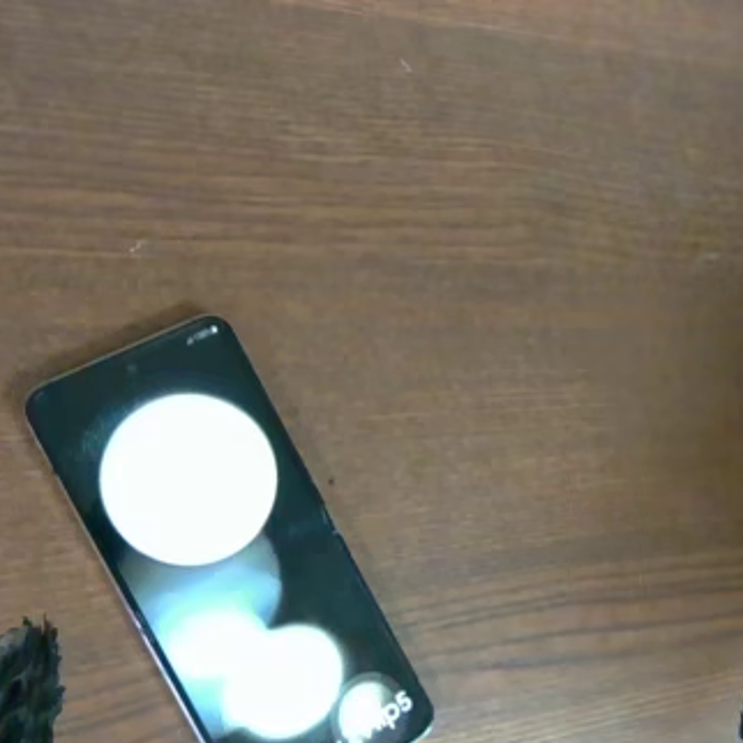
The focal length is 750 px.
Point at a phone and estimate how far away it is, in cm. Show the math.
Pixel: (158, 428)
Edges: (137, 622), (330, 518)
Span in the image = √((330 - 137)² + (622 - 518)²) = 219 px
Real span ≈ 7.0 cm
Depth = focal length × real span / span in the image = 750 × 7.0 / 219 = 24.0 cm
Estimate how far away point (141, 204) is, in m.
0.263
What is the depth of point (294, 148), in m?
0.287
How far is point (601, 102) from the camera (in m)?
0.345
